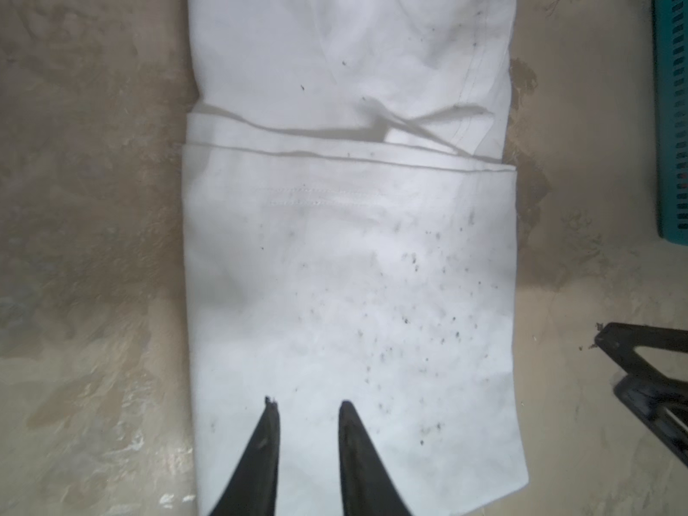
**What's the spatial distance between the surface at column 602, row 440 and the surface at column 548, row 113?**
Close to 31.5 cm.

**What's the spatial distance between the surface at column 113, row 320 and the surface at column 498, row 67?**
Close to 26.6 cm.

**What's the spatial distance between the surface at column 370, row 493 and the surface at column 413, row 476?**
Close to 16.7 cm.

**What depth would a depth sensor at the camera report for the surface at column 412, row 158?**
I'd say 17.6 cm.

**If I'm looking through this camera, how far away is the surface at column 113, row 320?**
The depth is 11.7 cm.

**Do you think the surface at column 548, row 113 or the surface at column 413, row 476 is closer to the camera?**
The surface at column 413, row 476, I think.

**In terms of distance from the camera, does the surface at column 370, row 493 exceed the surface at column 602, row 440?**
No.

